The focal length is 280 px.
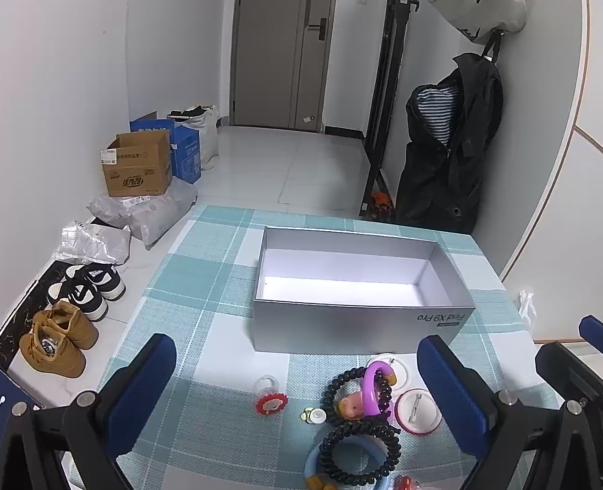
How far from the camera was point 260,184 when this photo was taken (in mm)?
1443

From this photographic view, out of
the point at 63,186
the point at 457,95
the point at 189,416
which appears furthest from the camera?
the point at 63,186

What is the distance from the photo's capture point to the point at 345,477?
13.6 cm

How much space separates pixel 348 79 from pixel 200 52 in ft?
4.065

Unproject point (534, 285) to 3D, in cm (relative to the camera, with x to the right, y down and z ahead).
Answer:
(51.7, 8.0, 46.2)

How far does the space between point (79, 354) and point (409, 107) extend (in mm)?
961

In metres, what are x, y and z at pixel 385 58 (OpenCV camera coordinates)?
(0.634, -1.412, 1.730)

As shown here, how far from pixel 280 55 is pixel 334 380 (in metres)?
2.538

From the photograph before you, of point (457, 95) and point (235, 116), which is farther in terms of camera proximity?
point (235, 116)

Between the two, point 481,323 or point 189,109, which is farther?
point 189,109

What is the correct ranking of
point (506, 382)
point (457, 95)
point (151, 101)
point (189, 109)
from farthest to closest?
1. point (189, 109)
2. point (151, 101)
3. point (457, 95)
4. point (506, 382)

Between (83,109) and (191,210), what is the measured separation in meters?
0.663

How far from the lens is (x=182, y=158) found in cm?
119.5

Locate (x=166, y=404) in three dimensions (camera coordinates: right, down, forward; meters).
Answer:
(-0.101, 0.118, 0.169)

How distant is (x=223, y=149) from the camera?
73.02 inches

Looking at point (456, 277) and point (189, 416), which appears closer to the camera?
point (189, 416)

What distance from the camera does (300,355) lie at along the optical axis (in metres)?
0.225

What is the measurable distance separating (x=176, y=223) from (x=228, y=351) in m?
0.994

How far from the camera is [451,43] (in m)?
0.648

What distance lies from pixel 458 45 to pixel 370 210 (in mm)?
794

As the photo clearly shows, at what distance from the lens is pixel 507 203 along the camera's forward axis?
0.454 m

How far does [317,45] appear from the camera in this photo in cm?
196.2

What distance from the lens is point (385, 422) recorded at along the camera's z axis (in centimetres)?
14.5
